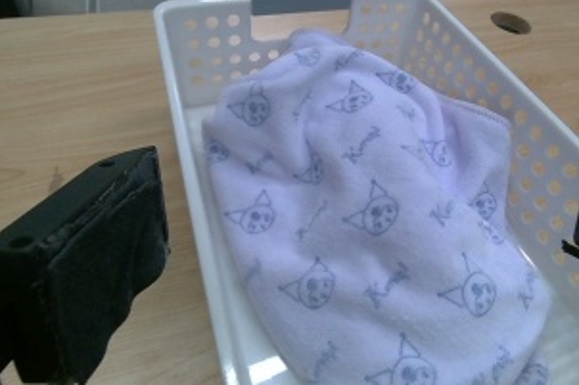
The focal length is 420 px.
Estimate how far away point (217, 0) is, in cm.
28.7
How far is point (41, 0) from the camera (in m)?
1.565
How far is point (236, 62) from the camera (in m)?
0.320
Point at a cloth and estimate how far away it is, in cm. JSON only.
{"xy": [397, 290], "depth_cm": 20.0}
